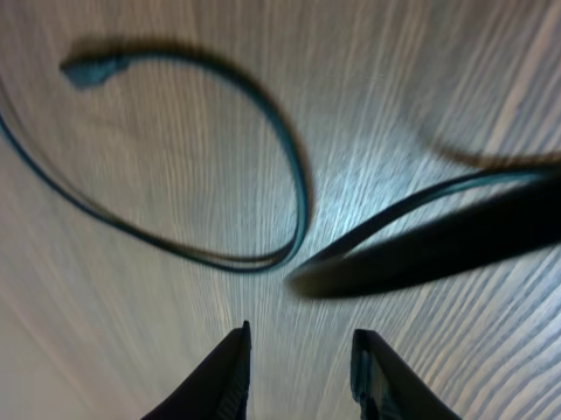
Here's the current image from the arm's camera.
For my depth test, please say which of the surface at column 411, row 247 and the surface at column 142, row 179 is the farther object.
Answer: the surface at column 142, row 179
For my depth test, please say which of the surface at column 510, row 104 and the surface at column 256, row 166 is the farther object.
Answer: the surface at column 256, row 166
For my depth test, please say which of the surface at column 89, row 296 and the surface at column 249, row 134 is the farther object.
Answer: the surface at column 89, row 296
Report the depth value at the surface at column 81, row 338.
Answer: 20.1 in
